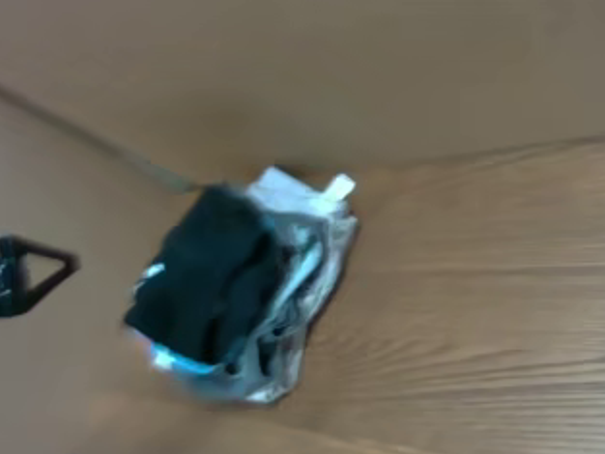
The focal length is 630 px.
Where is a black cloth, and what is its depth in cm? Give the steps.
Location: (201, 302)
Edge pixels: (175, 350), (253, 205)
Apparent span = sqrt((253 - 175)^2 + (350 - 205)^2) = 165 px
Real span: about 20.2 cm
Depth = focal length * real span / apparent span = 630 * 20.2 / 165 = 77.1 cm
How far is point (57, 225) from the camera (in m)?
1.006
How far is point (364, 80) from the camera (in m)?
0.702
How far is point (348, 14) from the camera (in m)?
0.607
